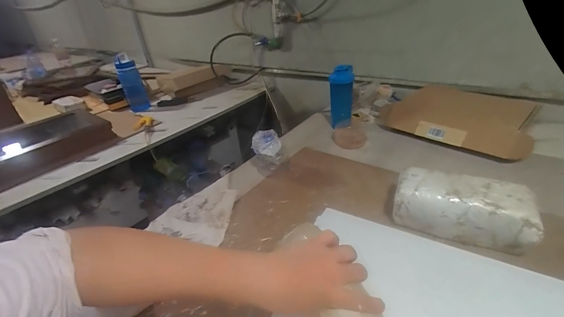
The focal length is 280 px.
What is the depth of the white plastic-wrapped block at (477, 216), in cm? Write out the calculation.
Edges: (394, 195), (543, 226)
True size: about 31.1 cm
Apparent size = sqrt((543 - 394)^2 + (226 - 195)^2) = 152 px
Depth = focal length * true size / apparent size = 280 * 31.1 / 152 = 57.3 cm
